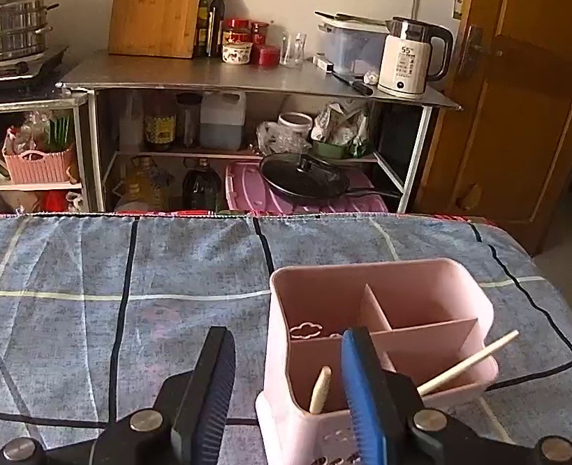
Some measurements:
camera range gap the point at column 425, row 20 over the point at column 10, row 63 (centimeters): 54
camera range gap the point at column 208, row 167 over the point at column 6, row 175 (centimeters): 51
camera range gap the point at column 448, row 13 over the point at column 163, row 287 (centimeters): 108
